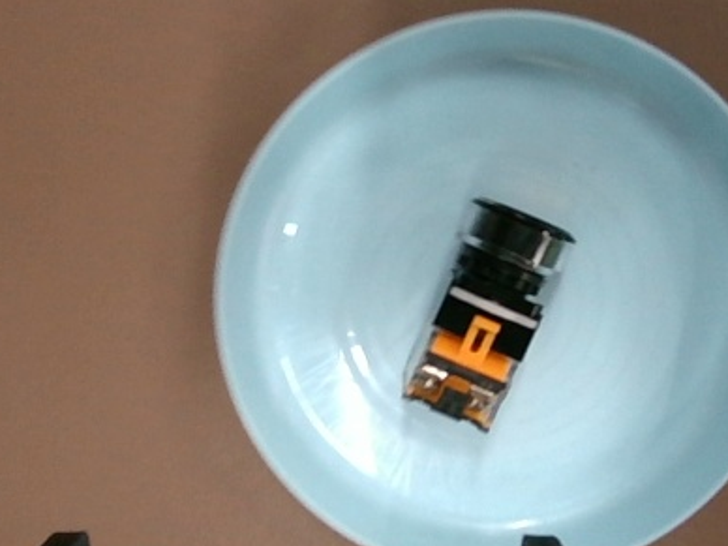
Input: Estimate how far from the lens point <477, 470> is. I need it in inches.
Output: 9.9 inches
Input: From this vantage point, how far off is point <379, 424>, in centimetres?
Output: 25.3 centimetres
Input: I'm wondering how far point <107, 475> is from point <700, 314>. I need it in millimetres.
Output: 220 millimetres
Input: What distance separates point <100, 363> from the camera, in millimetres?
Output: 267 millimetres
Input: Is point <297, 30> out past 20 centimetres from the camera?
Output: yes
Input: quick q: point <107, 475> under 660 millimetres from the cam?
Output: yes
